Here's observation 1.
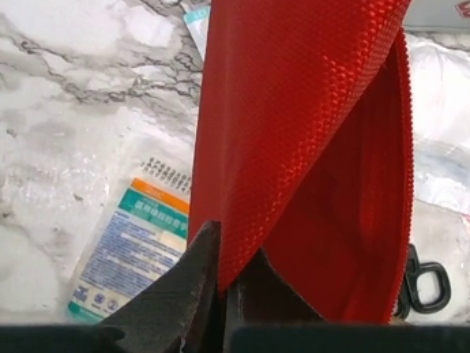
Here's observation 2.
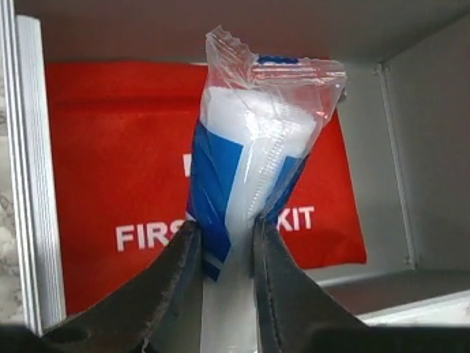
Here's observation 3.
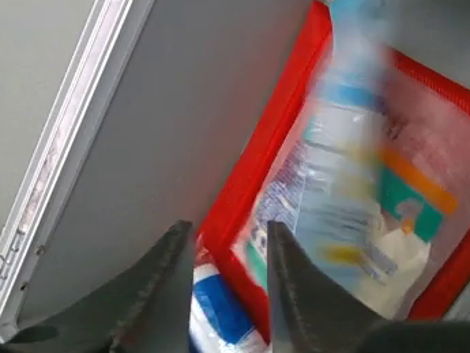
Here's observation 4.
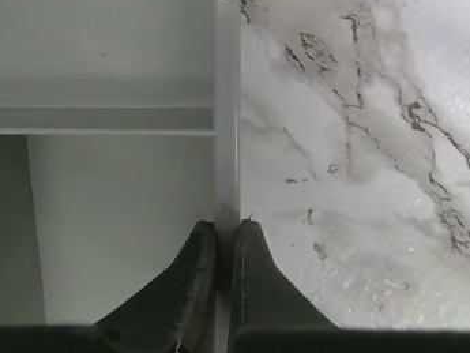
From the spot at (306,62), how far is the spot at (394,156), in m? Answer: 0.041 m
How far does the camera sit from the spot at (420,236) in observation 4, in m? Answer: About 0.173 m from the camera.
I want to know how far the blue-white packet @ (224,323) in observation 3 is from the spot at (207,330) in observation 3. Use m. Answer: 0.008 m or so.
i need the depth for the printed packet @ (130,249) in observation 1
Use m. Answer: That's 0.317 m.
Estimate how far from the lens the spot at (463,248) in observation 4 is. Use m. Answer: 0.173 m, roughly.
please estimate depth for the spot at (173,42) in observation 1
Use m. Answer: Depth: 0.343 m.
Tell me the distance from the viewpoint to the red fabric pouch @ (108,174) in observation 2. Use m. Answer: The camera is 0.287 m from the red fabric pouch @ (108,174) in observation 2.
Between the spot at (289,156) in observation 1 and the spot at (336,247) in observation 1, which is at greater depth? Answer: The spot at (336,247) in observation 1 is further away.
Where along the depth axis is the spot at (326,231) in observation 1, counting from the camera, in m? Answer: The depth is 0.152 m.
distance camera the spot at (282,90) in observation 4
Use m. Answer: About 0.164 m.
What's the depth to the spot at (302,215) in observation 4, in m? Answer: The depth is 0.174 m.
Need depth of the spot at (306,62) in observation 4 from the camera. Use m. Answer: Looks like 0.161 m.
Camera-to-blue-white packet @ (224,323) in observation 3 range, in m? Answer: Maybe 0.260 m.
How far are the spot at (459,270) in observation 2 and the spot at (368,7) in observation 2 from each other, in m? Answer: Best guess: 0.172 m.
